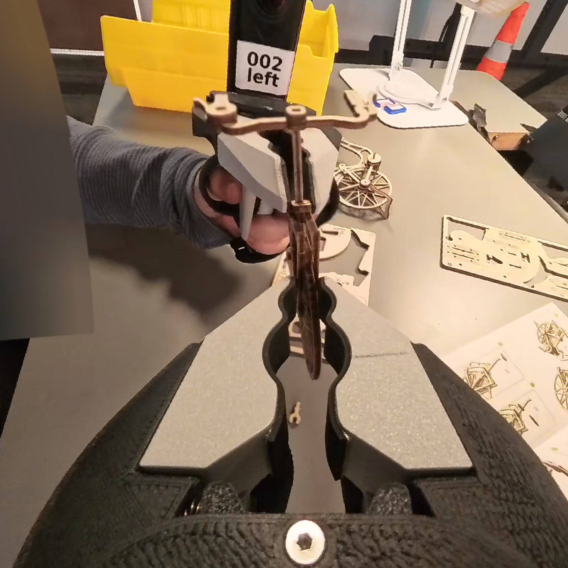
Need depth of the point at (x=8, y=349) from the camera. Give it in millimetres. The point at (x=8, y=349) has a depth from the camera of 312 mm.
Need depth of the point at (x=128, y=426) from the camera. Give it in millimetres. The point at (x=128, y=426) has a depth from the camera of 73 mm.
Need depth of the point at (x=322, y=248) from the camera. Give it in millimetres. The point at (x=322, y=248) has a depth from the camera of 351 mm.
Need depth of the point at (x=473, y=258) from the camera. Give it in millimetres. The point at (x=473, y=258) has a depth from the camera of 353 mm.
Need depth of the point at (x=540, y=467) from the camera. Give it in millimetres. The point at (x=540, y=467) has a depth from the camera of 58 mm.
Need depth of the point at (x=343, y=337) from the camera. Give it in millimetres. The point at (x=343, y=337) has a depth from the camera of 96 mm.
